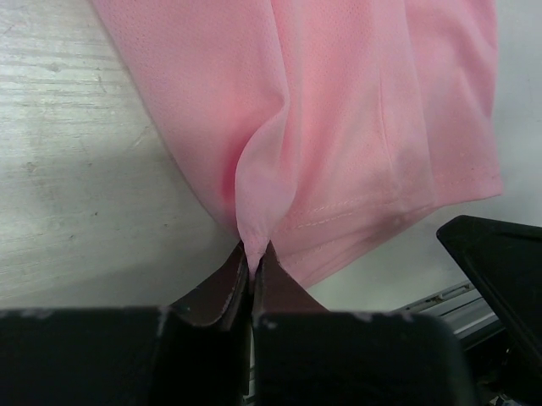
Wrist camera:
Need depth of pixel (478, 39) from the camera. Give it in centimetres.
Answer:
Around 18.9 cm
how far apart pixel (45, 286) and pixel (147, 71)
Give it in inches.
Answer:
Around 3.3 in
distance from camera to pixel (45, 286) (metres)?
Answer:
Around 0.116 m
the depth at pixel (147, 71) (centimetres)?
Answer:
Around 11.7 cm
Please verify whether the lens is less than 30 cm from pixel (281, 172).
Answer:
Yes
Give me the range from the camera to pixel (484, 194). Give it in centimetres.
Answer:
Around 22.1 cm
